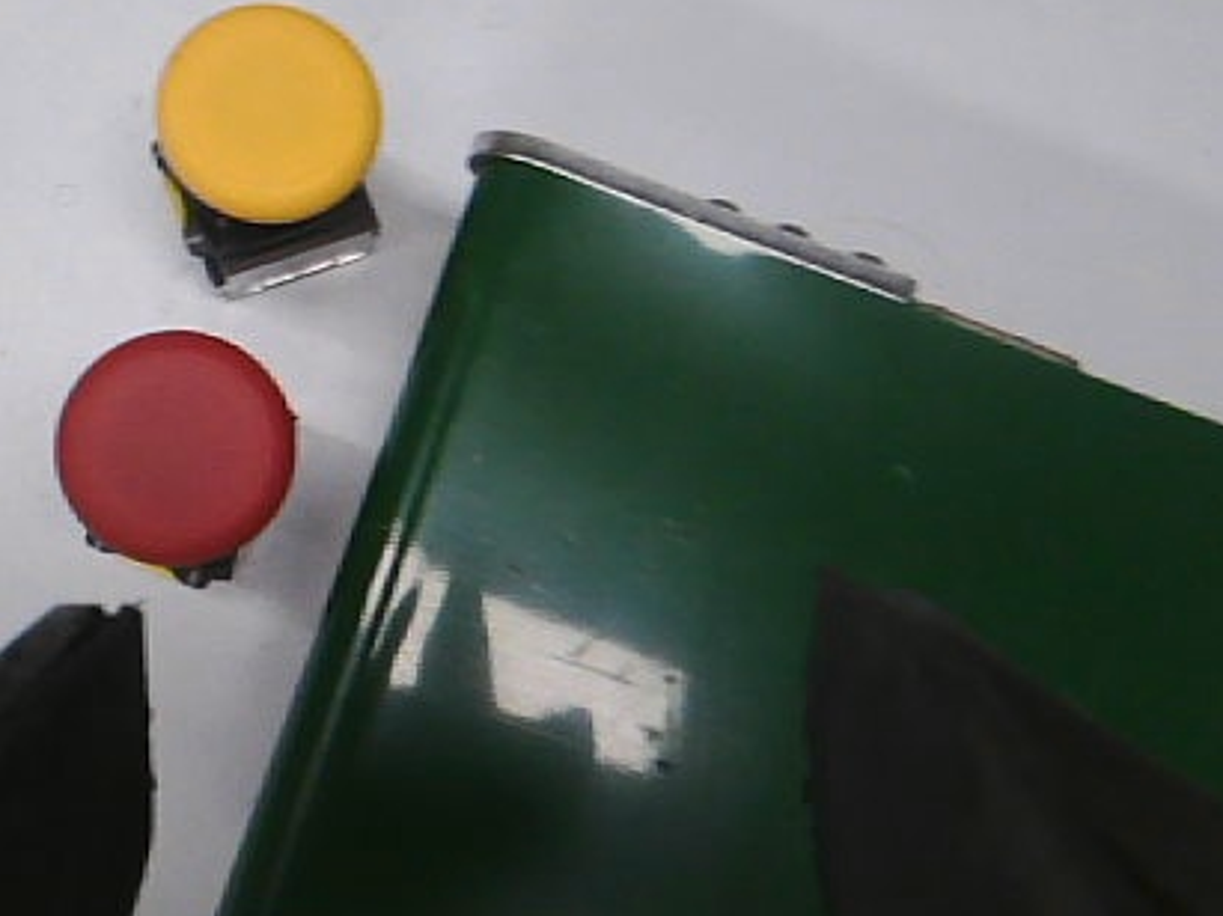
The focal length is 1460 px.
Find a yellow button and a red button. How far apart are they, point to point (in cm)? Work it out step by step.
Yellow button: at (266, 96), depth ≈ 25.0 cm
Red button: at (180, 423), depth ≈ 23.8 cm
Difference across the image ≈ 5.7 cm
Depth difference = 25.0 − 23.8 = 1.2 cm
Straight-line distance = √(difference across the image² + depth difference²) = √(5.7² + 1.2²) = 5.8 cm
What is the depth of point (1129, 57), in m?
0.35
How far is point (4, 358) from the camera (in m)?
0.31
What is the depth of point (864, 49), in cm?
34.8
